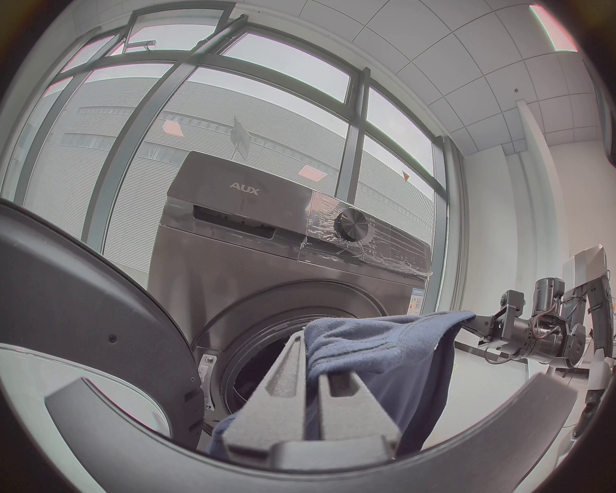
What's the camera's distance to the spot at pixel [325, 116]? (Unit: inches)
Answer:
47.3
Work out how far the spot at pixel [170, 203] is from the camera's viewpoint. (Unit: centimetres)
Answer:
18.7
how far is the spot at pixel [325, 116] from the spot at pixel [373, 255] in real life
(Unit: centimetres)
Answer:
144.8
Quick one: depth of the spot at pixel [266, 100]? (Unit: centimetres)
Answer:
100.2
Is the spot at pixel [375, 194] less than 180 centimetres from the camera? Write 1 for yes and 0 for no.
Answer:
1
